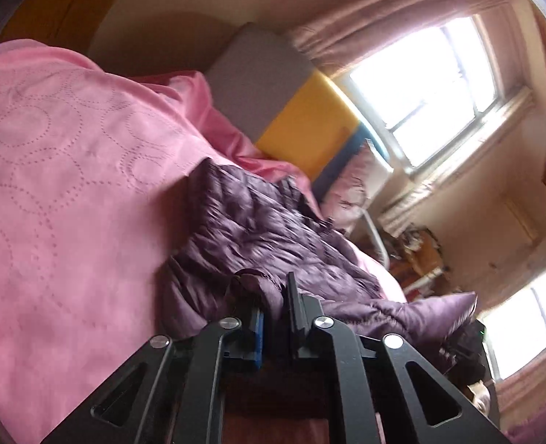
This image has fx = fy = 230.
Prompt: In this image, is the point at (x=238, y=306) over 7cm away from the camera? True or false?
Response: true

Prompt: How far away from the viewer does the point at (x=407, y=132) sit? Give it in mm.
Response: 1403

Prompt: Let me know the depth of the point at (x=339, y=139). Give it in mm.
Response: 1054

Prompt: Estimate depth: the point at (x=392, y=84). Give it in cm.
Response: 114.5

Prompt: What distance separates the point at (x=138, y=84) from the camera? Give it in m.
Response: 0.328

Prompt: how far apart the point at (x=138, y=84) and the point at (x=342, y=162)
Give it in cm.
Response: 100.4

